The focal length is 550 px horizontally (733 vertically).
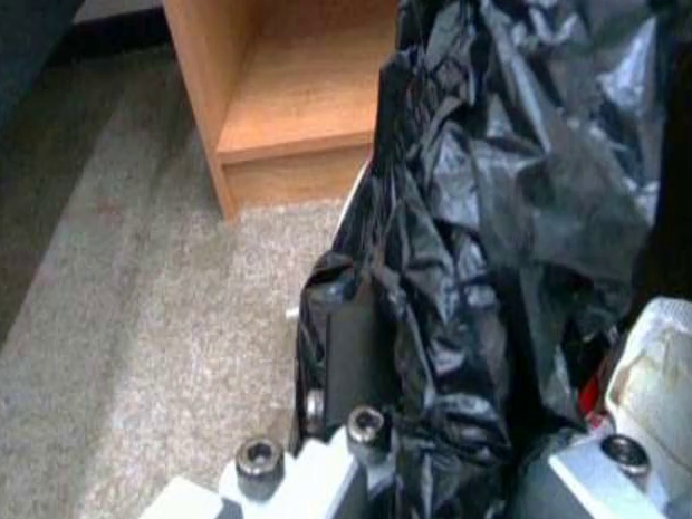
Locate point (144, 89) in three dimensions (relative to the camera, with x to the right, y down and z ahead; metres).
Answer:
(-0.324, -0.204, 0.888)

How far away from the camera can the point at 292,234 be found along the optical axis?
630 mm

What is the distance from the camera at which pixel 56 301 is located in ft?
2.06

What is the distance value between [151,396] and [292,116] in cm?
28.6

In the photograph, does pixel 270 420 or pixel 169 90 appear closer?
pixel 270 420

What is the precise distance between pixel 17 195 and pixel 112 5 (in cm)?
33.9

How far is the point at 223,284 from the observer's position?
0.60 meters

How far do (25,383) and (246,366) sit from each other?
9.41 inches

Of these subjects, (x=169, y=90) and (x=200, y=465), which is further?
(x=169, y=90)

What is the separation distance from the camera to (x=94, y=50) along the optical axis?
3.256 ft

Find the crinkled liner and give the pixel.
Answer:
(487, 183)

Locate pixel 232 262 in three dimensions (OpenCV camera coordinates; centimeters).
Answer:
(-12.8, 0.3, 61.8)

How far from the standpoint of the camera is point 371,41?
72.9 centimetres

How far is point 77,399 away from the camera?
1.766ft

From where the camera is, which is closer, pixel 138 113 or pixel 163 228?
pixel 163 228

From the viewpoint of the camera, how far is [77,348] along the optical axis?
580 mm

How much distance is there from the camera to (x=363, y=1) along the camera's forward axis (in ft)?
2.63

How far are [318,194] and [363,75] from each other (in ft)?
0.42
